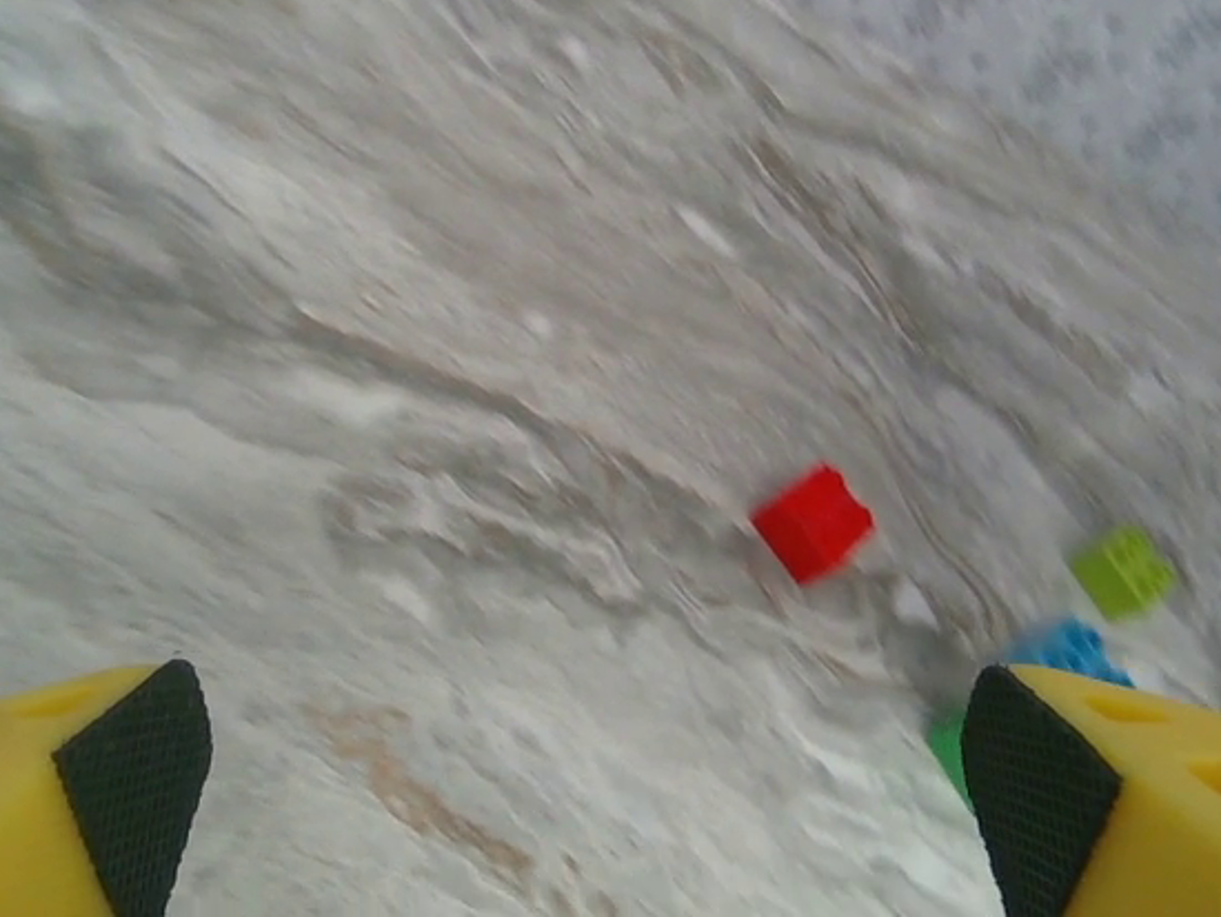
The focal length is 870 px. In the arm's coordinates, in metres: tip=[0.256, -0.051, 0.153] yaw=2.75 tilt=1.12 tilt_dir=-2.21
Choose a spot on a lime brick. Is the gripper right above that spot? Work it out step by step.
Lime brick: at (1122, 569)
Where the gripper would land: (297, 858)
Gap right in the image: about 0.329 m
Gap up in the image: about 0.128 m
Image right, in the arm's axes = (cos(yaw), sin(yaw)) = (cos(2.75), sin(2.75)) = (-0.924, 0.382)
Image up, in the arm's axes = (-sin(yaw), cos(yaw)) = (-0.382, -0.924)
Move = gap right * image right + gap up * image up = 0.329 * (-0.924, 0.382) + 0.128 * (-0.382, -0.924) = (-0.353, 0.007) m
New position = tip + move = (0.256, -0.051) + (-0.353, 0.007) = (-0.097, -0.044) m
Distance to move = sqrt((-0.353)^2 + 0.007^2) = 0.353 m
Lined up (within 0.02 m)? 0.353 >= 0.02, so no
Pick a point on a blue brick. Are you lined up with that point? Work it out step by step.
Blue brick: at (1060, 647)
Where the gripper would land: (297, 858)
Gap right in the image: about 0.205 m
Gap up in the image: about 0.063 m
Image right, in the arm's axes = (cos(yaw), sin(yaw)) = (cos(2.75), sin(2.75)) = (-0.924, 0.382)
Image up, in the arm's axes = (-sin(yaw), cos(yaw)) = (-0.382, -0.924)
Move = gap right * image right + gap up * image up = 0.205 * (-0.924, 0.382) + 0.063 * (-0.382, -0.924) = (-0.213, 0.020) m
New position = tip + move = (0.256, -0.051) + (-0.213, 0.020) = (0.043, -0.031) m
Distance to move = sqrt((-0.213)^2 + 0.020^2) = 0.214 m
Lined up (within 0.02 m)? 0.214 >= 0.02, so no
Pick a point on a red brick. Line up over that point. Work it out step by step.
Red brick: at (811, 522)
Where the gripper would land: (297, 858)
Gap right in the image: about 0.153 m
Gap up in the image: about 0.112 m
Image right, in the arm's axes = (cos(yaw), sin(yaw)) = (cos(2.75), sin(2.75)) = (-0.924, 0.382)
Image up, in the arm's axes = (-sin(yaw), cos(yaw)) = (-0.382, -0.924)
Move = gap right * image right + gap up * image up = 0.153 * (-0.924, 0.382) + 0.112 * (-0.382, -0.924) = (-0.184, -0.045) m
New position = tip + move = (0.256, -0.051) + (-0.184, -0.045) = (0.072, -0.096) m
Distance to move = sqrt((-0.184)^2 + (-0.045)^2) = 0.189 m
Lined up before moving (within 0.02 m)? 0.189 >= 0.02, so no
